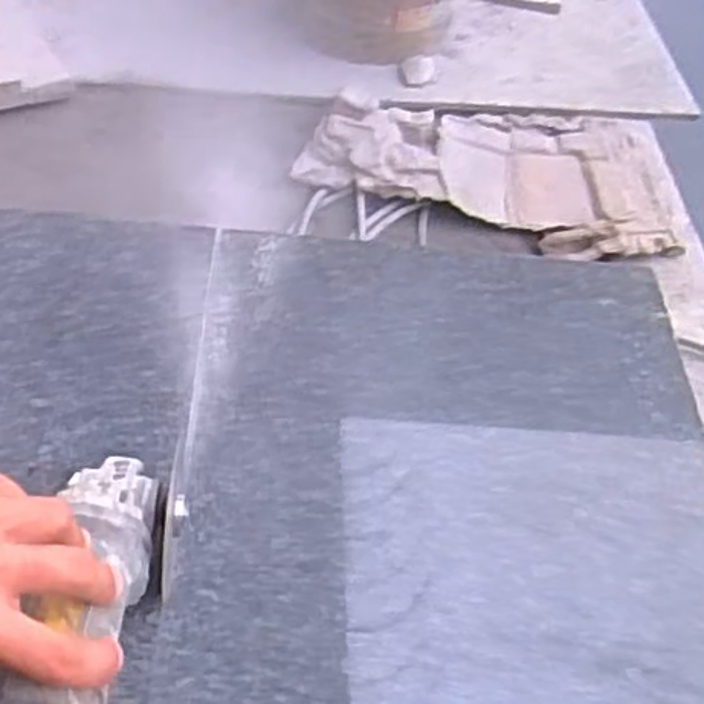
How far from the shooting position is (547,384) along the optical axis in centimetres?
75.4

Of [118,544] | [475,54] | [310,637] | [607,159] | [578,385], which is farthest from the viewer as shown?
[475,54]

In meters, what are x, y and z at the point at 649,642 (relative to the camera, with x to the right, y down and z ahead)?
(0.186, 0.184, 0.616)

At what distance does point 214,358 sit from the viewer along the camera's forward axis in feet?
2.352

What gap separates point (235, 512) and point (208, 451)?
5.3 centimetres

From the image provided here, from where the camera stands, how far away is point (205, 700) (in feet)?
1.776

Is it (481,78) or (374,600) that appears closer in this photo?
(374,600)

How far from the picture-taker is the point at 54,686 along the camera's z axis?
421 millimetres

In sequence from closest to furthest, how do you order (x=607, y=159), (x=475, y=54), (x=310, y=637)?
(x=310, y=637), (x=607, y=159), (x=475, y=54)

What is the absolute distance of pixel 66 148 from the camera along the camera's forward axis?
1149 millimetres

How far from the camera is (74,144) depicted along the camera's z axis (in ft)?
3.801

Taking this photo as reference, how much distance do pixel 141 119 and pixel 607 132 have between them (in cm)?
62.7

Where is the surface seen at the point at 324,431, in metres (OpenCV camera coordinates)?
(-0.021, 0.059, 0.690)

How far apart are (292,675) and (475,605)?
0.427 feet

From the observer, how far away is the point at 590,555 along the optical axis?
65.3 cm

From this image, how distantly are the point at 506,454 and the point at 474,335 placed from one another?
119 mm

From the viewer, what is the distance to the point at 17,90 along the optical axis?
1171 millimetres

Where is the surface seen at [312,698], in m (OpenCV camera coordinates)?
(-0.024, 0.206, 0.552)

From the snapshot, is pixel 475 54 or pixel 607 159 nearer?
pixel 607 159

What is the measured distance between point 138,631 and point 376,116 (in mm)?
857

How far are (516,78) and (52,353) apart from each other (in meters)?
0.924

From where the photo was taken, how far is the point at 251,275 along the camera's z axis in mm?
788

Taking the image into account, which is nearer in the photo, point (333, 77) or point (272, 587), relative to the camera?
point (272, 587)
